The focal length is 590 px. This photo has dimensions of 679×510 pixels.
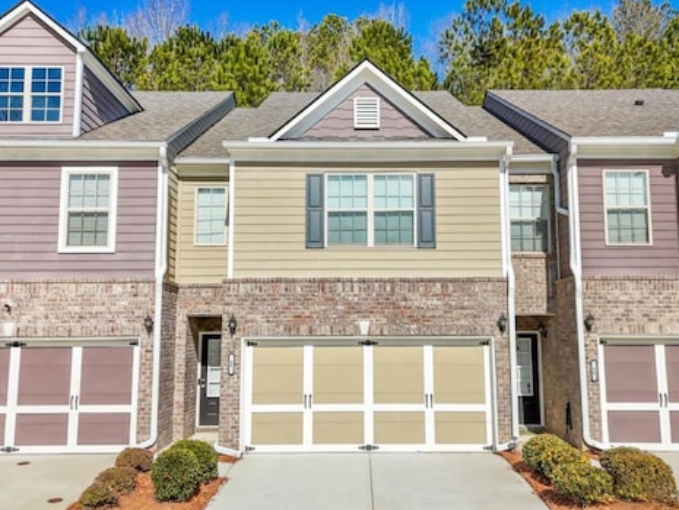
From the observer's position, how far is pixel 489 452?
10.8 metres

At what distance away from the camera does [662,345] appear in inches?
439

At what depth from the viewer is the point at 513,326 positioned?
11.2 meters

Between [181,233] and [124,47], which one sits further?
[124,47]

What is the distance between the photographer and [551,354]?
12.5 metres

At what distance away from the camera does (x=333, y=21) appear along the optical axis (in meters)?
29.3

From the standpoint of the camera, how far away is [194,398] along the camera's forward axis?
12.8m

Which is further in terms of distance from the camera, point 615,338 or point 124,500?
point 615,338

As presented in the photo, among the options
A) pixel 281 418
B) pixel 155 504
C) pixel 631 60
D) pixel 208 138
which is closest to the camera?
pixel 155 504

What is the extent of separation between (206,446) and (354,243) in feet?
15.1

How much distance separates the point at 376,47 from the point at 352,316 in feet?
54.0

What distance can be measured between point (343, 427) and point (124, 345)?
176 inches

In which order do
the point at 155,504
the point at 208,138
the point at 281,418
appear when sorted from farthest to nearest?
the point at 208,138 > the point at 281,418 > the point at 155,504

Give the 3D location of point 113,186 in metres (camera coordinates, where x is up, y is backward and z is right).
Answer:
(1.35, -11.64, -4.44)

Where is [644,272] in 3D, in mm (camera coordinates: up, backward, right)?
(-339, -11290, 5917)

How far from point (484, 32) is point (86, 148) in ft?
61.3

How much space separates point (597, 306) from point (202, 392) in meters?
8.45

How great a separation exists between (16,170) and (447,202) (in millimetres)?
8485

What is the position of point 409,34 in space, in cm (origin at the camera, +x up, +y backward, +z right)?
(979, -2602, 312)

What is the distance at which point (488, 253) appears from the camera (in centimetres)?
1139

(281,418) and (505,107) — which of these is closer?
(281,418)

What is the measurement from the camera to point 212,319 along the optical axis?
13.1 metres

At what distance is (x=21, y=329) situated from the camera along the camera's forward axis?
37.1 ft
